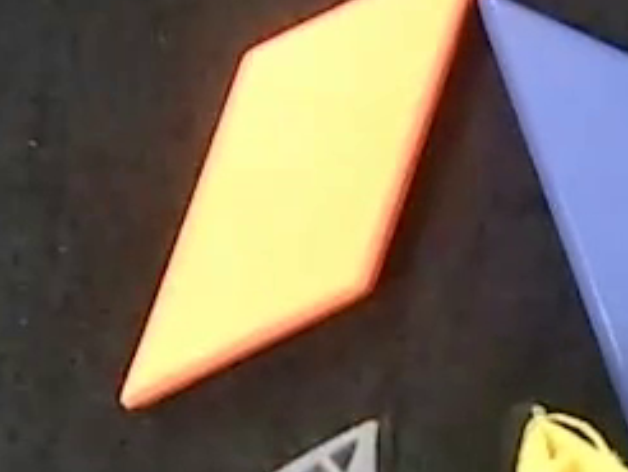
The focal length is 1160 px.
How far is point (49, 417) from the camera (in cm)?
15.7
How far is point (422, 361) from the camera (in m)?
0.154
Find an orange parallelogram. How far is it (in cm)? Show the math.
Pixel: (328, 116)
Opposite edges: (213, 143), (400, 210)
Size in the image = sqrt((400 - 213)^2 + (210 - 143)^2) = 199 px
True size: about 2.5 cm
Depth = focal length * true size / size in the image = 1160 * 2.5 / 199 = 14.6 cm
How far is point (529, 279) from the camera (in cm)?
15.3
